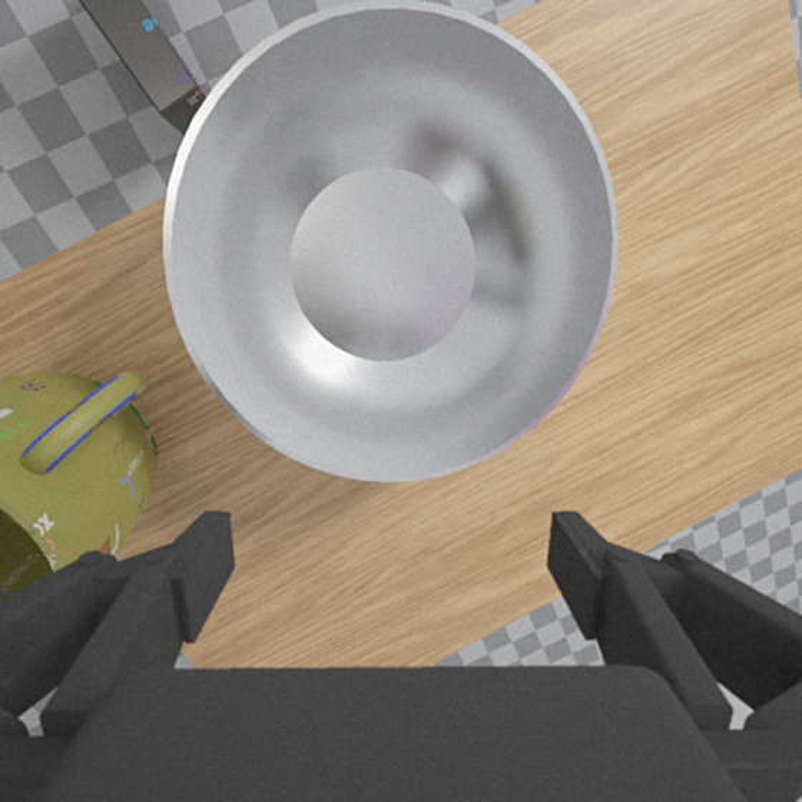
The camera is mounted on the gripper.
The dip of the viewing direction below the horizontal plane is 69 degrees.
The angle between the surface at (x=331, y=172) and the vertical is 57 degrees.
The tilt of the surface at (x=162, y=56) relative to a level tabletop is 0 degrees.
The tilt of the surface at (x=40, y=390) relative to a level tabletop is 86 degrees.
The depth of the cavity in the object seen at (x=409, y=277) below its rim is 6 cm.
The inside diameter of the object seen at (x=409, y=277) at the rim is 16 cm.
